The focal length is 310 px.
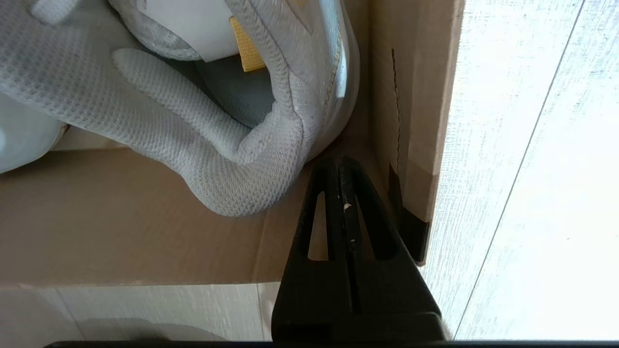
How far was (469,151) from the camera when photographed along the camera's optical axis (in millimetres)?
215

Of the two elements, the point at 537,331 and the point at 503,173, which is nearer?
the point at 503,173

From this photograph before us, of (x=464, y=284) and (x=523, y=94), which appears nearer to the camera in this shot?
(x=523, y=94)

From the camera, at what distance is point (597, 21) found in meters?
0.174

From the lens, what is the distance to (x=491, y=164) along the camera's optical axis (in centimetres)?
22.0

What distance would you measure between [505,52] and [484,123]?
0.044 m

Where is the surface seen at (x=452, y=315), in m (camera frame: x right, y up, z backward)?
(0.139, -0.138, -0.304)

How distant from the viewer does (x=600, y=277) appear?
26.9 centimetres

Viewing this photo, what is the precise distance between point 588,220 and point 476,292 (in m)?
0.107

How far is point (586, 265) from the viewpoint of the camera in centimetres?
26.3

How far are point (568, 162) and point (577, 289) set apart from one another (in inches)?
5.55

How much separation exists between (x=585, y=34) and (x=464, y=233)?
0.152 metres

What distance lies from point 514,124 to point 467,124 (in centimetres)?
3.1

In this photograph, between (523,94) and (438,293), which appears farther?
(438,293)

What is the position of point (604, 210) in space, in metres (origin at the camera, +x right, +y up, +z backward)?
(0.223, -0.027, -0.234)

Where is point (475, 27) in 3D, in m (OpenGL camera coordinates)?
(0.094, 0.085, -0.177)

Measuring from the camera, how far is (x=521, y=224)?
0.244m

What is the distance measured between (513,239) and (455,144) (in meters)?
0.106

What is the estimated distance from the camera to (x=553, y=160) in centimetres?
21.6

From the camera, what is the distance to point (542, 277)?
0.273 m

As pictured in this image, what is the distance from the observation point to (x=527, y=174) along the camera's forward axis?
0.223 metres
